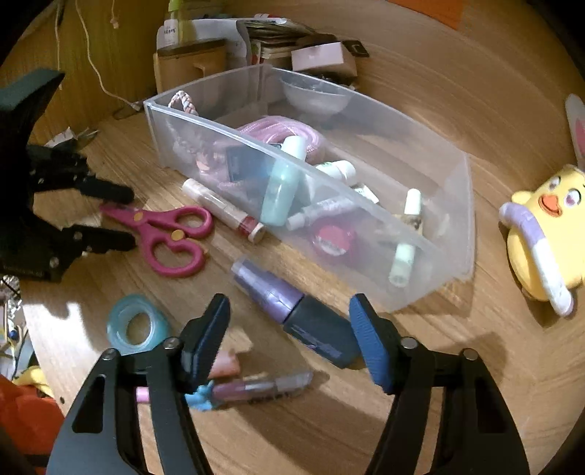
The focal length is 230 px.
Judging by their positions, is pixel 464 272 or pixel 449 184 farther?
pixel 449 184

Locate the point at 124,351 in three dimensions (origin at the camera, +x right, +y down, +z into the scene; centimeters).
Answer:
(-9.4, 6.3, 9.3)

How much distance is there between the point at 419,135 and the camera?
175 millimetres

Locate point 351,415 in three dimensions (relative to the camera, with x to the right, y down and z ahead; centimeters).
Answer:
(3.8, 10.4, 10.2)

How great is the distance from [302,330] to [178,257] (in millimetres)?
100

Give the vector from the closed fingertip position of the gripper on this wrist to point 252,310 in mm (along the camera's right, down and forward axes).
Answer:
(-23, 6, 6)

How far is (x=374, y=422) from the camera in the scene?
0.098m

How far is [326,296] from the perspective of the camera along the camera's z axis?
0.146 m

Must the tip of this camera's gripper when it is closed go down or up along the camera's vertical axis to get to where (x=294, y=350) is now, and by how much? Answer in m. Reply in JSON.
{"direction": "down", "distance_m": 0.028}

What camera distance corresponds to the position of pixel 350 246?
121 mm

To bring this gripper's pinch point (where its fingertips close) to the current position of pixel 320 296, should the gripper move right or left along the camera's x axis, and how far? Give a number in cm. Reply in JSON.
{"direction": "right", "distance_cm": 2.0}

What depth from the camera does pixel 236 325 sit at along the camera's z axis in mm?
128

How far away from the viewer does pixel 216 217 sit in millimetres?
171

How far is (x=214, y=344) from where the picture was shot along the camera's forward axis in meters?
0.084

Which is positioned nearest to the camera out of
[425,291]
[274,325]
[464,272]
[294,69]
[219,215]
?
[464,272]

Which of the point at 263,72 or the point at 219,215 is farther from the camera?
the point at 263,72

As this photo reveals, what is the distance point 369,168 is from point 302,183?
157 millimetres

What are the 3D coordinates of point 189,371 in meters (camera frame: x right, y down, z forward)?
(-0.032, 0.043, 0.061)

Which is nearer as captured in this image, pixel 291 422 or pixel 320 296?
pixel 291 422

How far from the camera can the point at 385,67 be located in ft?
0.743

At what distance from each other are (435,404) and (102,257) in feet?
0.912

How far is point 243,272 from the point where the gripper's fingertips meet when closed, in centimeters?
3.4

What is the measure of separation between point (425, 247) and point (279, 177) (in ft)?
0.261

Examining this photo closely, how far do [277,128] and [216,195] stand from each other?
3.78 inches

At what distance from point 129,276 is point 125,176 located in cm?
12.6

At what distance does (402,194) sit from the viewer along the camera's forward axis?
0.214 metres

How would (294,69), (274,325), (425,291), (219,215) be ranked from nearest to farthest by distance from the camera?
(425,291) → (274,325) → (219,215) → (294,69)
